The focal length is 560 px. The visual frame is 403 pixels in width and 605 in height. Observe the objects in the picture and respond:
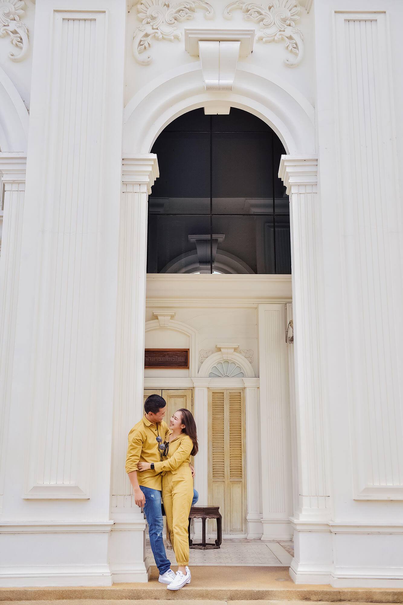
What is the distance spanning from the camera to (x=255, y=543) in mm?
8461

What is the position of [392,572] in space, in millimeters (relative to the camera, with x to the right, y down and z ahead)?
(1758, 2475, 5105)

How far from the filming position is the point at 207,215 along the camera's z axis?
9.58 metres

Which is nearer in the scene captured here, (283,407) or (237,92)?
(237,92)

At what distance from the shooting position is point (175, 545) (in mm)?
4883

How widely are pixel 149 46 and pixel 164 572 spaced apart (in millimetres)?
5626

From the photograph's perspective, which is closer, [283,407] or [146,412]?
[146,412]

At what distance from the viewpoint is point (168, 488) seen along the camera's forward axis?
522 centimetres

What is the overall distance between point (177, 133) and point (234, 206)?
5.49ft

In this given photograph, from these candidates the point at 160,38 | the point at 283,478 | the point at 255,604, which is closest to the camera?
the point at 255,604

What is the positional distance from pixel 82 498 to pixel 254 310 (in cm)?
509

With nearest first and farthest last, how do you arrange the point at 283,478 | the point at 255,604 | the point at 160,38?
the point at 255,604 → the point at 160,38 → the point at 283,478

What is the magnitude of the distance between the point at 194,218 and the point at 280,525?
5220mm

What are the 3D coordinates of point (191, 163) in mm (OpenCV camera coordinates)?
(-172, -2436, 9750)

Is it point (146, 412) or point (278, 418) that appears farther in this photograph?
point (278, 418)

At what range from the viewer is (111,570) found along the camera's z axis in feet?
17.0

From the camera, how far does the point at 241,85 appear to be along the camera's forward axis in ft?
21.2

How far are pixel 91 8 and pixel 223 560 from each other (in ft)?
22.3

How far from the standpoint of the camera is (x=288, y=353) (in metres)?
9.30

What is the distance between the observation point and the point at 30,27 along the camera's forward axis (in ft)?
21.2

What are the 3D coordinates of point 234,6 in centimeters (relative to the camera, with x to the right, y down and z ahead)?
(39, -347, 653)

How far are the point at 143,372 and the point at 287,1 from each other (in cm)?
465

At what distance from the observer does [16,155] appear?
19.9 ft
